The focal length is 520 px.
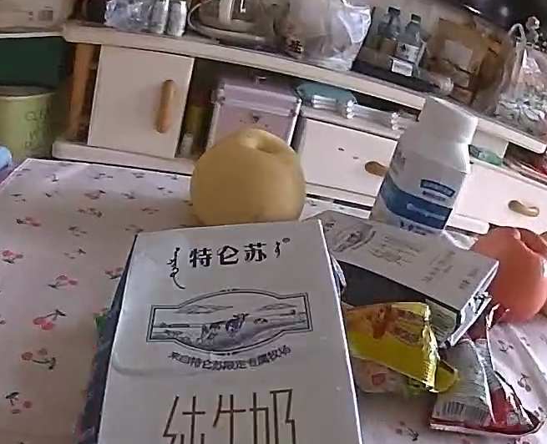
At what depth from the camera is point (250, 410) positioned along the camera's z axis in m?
0.097

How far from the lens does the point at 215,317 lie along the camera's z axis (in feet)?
0.384

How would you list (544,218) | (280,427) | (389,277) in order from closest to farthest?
1. (280,427)
2. (389,277)
3. (544,218)

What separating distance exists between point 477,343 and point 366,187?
1.207m

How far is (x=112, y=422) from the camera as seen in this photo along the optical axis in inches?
3.75

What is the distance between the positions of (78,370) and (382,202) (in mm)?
240

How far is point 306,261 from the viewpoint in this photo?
5.15 inches

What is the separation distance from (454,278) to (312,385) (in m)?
0.199

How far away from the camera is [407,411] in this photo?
25.3 centimetres

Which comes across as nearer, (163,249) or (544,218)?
(163,249)

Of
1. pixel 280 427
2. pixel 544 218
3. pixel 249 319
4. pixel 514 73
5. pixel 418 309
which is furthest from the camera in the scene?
pixel 544 218

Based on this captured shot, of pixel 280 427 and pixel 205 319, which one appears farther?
pixel 205 319

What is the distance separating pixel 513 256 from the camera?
1.145 ft

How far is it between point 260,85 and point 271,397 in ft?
4.240

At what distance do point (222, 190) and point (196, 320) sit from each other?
223 millimetres

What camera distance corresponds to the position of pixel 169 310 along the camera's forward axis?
119 mm

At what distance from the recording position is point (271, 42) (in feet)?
4.379

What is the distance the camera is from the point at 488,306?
1.016 feet

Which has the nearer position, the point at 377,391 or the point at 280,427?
the point at 280,427

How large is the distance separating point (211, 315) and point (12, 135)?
139.9cm

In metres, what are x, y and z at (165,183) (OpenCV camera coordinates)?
(-0.088, -0.034, 0.420)

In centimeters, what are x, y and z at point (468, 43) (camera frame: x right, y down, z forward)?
(64.1, -60.9, 153.3)

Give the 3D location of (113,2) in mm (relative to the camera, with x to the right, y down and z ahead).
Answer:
(-366, -561, 1147)
